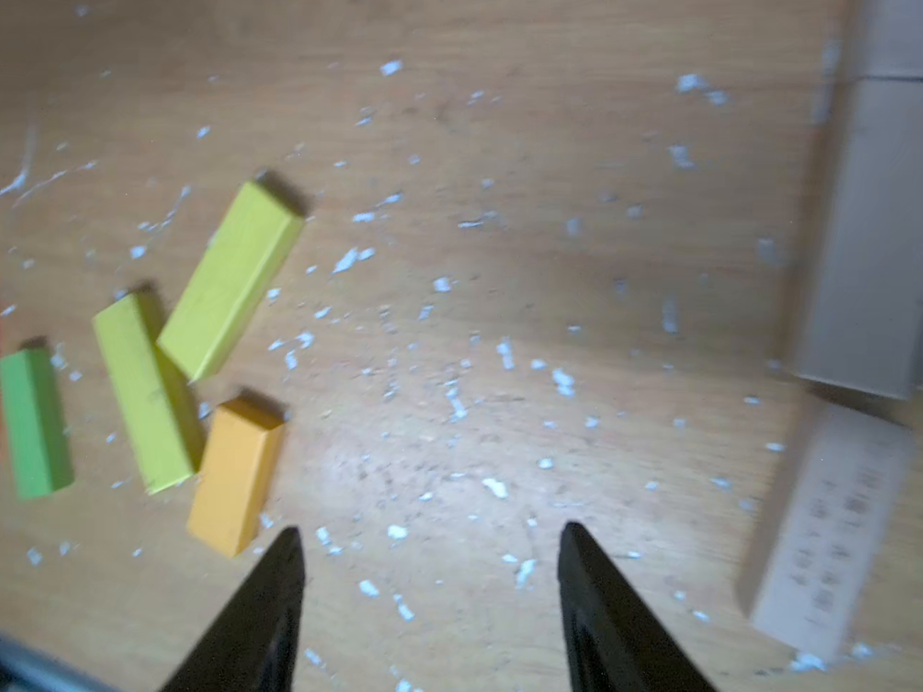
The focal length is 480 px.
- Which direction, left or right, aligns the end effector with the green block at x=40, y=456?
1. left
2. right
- 1
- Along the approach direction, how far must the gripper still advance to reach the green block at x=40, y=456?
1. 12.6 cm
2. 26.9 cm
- 1
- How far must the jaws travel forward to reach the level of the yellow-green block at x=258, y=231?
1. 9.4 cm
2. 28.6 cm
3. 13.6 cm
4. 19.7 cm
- 3
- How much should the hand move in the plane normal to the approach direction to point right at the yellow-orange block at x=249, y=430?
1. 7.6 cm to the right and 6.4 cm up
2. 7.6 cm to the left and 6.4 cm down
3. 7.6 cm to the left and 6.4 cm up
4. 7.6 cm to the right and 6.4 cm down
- 2
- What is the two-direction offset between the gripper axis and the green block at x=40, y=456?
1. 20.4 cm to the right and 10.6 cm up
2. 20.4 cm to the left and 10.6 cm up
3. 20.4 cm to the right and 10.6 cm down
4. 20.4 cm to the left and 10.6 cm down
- 4
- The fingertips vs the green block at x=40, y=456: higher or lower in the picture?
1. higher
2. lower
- 2
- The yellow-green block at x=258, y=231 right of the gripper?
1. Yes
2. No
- 2
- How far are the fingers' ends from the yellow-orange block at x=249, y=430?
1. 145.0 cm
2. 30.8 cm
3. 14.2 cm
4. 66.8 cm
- 3
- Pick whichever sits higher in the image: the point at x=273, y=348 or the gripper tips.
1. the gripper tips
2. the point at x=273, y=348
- 2
